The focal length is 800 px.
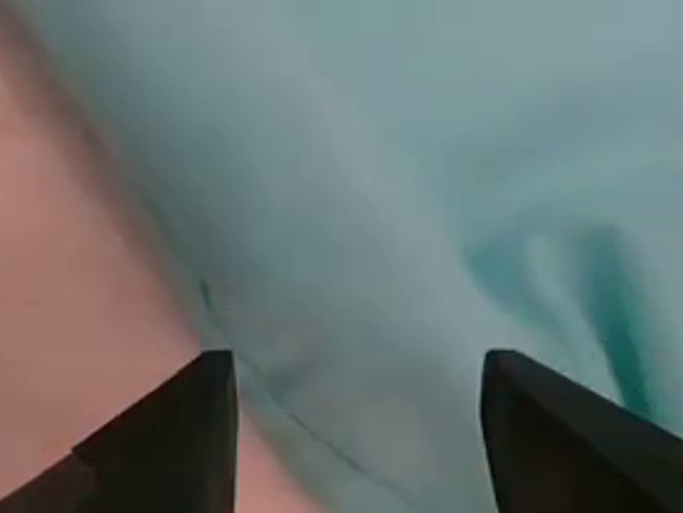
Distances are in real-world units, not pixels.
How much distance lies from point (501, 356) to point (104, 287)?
70 millimetres

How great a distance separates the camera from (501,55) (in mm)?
156

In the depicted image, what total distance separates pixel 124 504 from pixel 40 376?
7.6 centimetres

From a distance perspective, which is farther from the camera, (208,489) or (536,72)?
(536,72)

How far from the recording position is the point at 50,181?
0.426ft

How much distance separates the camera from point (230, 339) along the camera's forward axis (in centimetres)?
14.7

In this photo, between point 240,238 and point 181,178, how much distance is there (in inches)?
0.56

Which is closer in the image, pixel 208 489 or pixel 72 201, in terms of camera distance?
pixel 208 489

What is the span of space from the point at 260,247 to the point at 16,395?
48mm

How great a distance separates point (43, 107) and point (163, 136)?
0.067 ft

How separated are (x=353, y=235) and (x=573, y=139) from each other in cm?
5.5

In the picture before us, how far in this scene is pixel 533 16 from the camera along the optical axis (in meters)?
0.159

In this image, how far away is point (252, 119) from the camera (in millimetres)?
132

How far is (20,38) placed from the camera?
0.124m

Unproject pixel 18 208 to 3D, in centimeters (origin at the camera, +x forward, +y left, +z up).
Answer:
(12.8, 5.3, 0.8)

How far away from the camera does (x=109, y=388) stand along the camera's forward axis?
138mm

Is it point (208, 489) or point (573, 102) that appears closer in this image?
point (208, 489)

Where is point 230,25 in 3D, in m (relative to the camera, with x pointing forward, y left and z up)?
(0.130, 0.018, 0.038)

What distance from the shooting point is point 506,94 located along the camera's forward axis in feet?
0.513

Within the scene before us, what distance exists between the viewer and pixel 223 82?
0.130 meters

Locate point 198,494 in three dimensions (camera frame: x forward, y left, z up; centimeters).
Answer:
(7.9, 1.4, -2.4)
